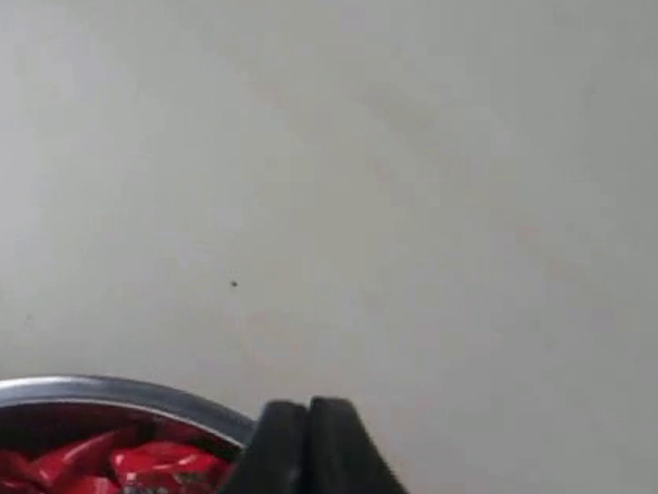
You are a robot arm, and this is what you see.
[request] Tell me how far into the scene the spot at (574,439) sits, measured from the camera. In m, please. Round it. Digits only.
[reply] 0.27
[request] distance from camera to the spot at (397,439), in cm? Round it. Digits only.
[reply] 26
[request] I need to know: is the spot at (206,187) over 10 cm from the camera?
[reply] yes
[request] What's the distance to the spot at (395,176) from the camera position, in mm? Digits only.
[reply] 296
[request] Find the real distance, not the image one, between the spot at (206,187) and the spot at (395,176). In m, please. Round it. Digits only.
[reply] 0.07
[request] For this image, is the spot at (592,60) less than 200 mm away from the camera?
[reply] no
